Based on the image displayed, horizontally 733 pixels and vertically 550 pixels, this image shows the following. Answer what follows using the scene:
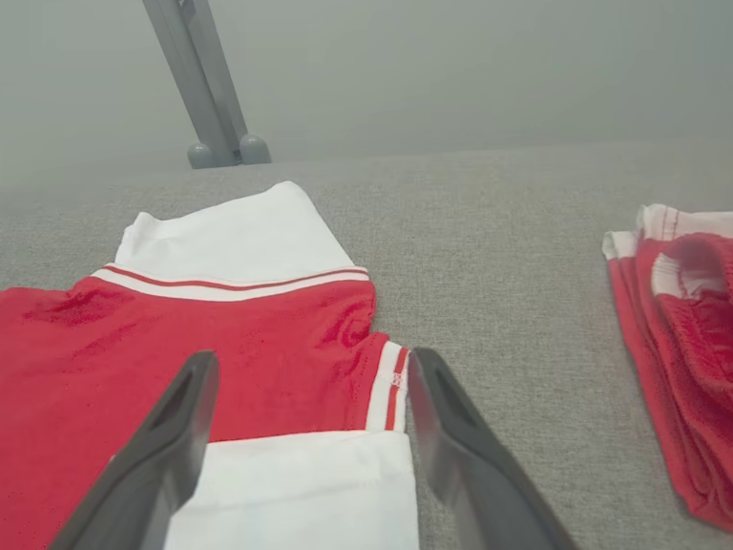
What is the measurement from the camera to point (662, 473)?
17.8cm

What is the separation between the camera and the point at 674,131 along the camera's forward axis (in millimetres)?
576

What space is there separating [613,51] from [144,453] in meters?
0.593

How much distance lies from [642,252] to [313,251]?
162 millimetres

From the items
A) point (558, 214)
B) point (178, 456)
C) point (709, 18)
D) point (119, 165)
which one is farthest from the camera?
point (119, 165)

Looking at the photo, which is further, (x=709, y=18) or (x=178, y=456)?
(x=709, y=18)

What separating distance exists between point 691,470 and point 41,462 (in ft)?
0.842

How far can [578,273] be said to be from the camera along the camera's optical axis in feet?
0.814

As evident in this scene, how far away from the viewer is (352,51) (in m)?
0.545

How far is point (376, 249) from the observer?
274 millimetres

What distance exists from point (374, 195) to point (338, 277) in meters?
0.091

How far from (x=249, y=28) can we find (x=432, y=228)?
0.396m

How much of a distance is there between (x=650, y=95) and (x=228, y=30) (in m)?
0.474

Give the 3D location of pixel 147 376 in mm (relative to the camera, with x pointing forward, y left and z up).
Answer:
(217, 106, -49)

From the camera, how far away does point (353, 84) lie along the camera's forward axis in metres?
0.572

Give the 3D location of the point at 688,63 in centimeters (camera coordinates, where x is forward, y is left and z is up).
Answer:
(52.3, -32.8, 21.7)

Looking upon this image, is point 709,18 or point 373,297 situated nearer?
point 373,297

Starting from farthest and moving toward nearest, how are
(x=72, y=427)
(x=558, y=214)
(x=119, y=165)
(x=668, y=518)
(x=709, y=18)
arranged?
(x=119, y=165) > (x=709, y=18) > (x=558, y=214) > (x=72, y=427) > (x=668, y=518)

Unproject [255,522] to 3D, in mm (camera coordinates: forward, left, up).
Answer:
(164, 40, -89)

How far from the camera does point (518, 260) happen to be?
0.846 ft

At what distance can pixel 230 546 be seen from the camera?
160 millimetres

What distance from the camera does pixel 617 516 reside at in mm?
169
